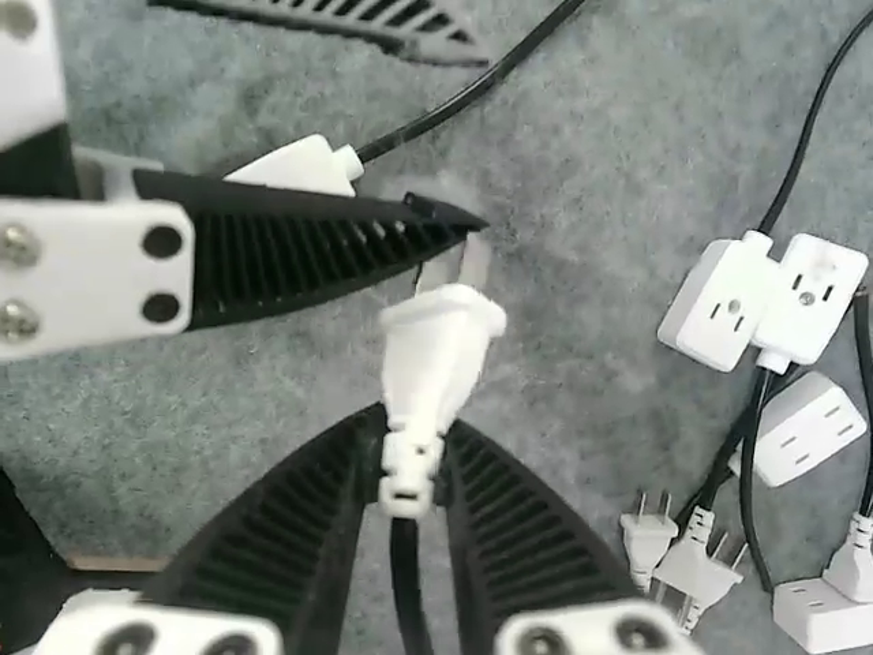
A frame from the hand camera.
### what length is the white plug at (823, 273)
55 millimetres.

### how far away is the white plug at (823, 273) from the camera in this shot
246 millimetres.

